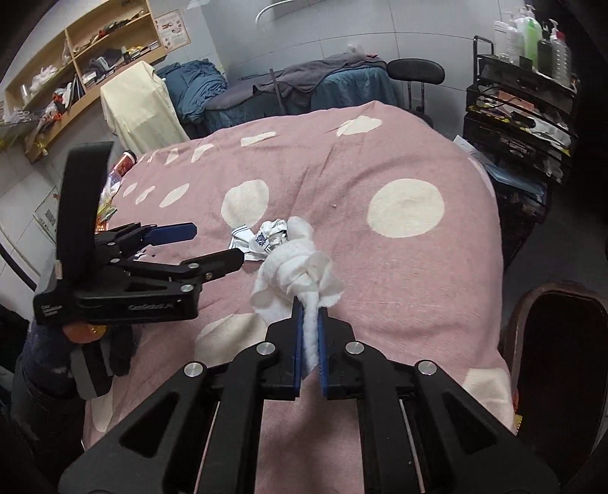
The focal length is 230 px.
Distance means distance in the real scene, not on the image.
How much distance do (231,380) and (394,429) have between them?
4.9cm

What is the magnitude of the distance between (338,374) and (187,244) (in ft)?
0.844

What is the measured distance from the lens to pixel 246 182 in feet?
0.992

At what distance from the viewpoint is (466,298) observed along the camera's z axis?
0.127 m

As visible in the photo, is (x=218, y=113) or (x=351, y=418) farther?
(x=218, y=113)

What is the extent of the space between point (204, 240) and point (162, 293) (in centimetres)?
17.6

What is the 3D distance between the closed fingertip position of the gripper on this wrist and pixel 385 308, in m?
0.046

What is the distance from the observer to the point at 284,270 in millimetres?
126

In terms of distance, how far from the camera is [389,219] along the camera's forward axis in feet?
0.615

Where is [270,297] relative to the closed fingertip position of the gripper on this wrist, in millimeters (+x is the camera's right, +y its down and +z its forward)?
(-24, -5, 11)

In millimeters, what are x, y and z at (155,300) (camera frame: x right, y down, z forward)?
(-81, 29, 102)

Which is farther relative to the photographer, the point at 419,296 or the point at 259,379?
the point at 419,296

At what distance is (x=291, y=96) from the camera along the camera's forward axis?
2.644ft

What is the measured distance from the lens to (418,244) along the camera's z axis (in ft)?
0.534

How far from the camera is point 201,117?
4.989 ft

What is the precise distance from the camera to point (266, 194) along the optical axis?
28.0 centimetres

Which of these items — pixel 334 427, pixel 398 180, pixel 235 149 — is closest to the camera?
pixel 334 427

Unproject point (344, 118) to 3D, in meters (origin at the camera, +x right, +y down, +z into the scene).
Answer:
(0.057, -0.200, 0.326)

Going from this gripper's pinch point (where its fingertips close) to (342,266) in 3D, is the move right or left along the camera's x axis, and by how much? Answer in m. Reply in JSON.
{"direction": "right", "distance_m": 0.026}

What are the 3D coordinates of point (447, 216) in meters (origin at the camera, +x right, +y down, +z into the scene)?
(0.116, -0.024, 0.171)

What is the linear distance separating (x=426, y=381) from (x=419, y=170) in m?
0.206

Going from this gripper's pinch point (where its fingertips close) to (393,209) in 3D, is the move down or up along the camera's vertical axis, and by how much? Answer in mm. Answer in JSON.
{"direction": "up", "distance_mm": 67}

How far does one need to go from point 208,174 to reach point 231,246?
18.8 cm

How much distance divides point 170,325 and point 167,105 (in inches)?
65.41

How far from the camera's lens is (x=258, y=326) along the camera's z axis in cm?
17.3

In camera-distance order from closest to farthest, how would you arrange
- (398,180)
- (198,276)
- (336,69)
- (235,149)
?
1. (198,276)
2. (398,180)
3. (235,149)
4. (336,69)

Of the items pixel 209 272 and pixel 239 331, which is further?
pixel 239 331
